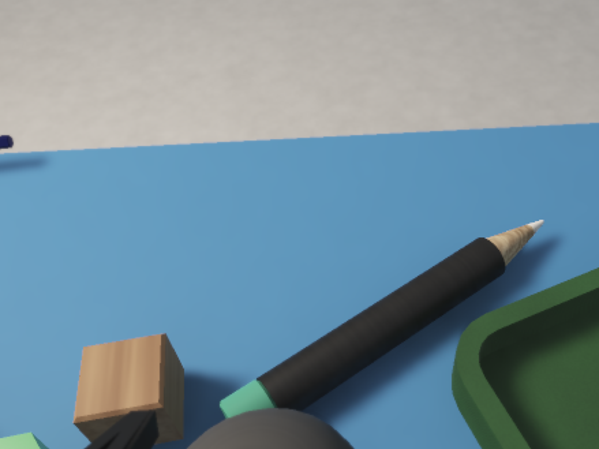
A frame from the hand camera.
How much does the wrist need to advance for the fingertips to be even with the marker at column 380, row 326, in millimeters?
about 78 mm
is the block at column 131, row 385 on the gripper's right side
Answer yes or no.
no
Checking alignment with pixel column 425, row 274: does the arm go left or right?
right
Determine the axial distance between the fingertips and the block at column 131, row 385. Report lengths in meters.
about 0.051 m
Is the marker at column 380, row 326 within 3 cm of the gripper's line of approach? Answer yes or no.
yes
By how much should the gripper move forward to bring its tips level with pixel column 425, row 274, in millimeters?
about 96 mm
